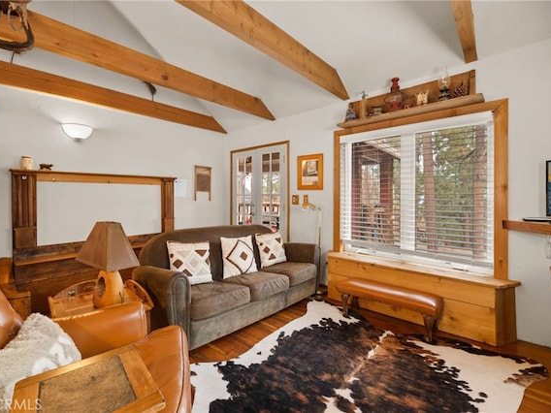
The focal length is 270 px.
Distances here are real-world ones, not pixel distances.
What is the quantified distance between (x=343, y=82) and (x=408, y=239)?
2024 millimetres

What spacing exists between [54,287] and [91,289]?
150 centimetres

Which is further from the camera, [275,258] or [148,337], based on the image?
[275,258]

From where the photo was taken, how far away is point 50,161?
10.7ft

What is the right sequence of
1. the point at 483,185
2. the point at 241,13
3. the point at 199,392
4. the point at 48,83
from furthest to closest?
the point at 48,83 → the point at 483,185 → the point at 241,13 → the point at 199,392

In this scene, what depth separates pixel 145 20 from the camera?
3157mm

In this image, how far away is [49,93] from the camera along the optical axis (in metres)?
3.22

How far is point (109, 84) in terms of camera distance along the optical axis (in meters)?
3.72

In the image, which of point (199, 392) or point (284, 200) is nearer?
point (199, 392)

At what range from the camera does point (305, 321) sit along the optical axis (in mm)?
2766

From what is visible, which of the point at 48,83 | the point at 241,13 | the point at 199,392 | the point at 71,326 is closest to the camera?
the point at 71,326

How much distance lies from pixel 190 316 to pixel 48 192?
2557 millimetres

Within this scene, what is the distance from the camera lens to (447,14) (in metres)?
2.37

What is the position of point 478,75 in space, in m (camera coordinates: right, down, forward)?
(1.91, -1.24, 2.62)

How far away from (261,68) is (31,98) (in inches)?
110

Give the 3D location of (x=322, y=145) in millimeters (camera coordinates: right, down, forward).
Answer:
(651, -843, 3807)

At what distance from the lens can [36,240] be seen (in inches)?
123

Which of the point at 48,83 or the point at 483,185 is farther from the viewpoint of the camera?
the point at 48,83

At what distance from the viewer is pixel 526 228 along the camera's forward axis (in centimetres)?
225

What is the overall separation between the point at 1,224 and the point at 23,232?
213 mm

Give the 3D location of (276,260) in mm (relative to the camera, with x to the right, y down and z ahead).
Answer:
(15, 668, 3382)

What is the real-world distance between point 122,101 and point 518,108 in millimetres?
4573

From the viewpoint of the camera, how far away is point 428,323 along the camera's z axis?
2.41 metres
